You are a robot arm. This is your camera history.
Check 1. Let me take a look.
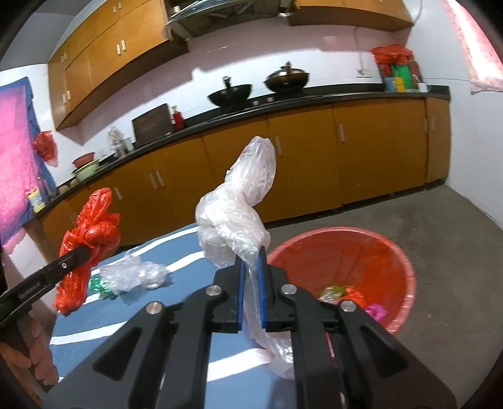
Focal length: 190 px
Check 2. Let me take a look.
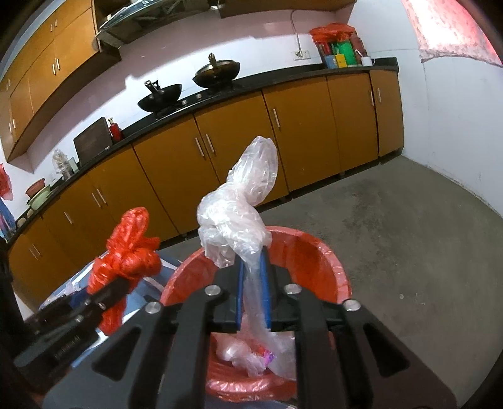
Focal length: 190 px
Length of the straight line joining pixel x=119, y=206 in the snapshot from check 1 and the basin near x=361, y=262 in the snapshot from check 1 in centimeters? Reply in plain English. Pixel x=119, y=206 in the snapshot from check 1 and the basin near x=361, y=262 in the snapshot from check 1 are 156 centimeters apart.
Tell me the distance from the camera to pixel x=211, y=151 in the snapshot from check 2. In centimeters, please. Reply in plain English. Seen from the camera, pixel x=211, y=151 in the snapshot from check 2 lies at a depth of 99 centimeters.
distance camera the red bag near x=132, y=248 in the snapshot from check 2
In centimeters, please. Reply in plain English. The range from the camera to the red bag near x=132, y=248 in the snapshot from check 2 is 16 centimeters.
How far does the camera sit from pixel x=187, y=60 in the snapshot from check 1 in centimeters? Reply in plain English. Along the camera's viewing axis, pixel x=187, y=60 in the snapshot from check 1 is 124 centimeters out.
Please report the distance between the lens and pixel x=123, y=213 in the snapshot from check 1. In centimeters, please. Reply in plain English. Looking through the camera, pixel x=123, y=213 in the snapshot from check 1 is about 130 centimeters away.
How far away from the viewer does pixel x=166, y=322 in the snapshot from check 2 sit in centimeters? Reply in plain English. The photo places pixel x=166, y=322 in the snapshot from check 2 at a depth of 6 centimeters.
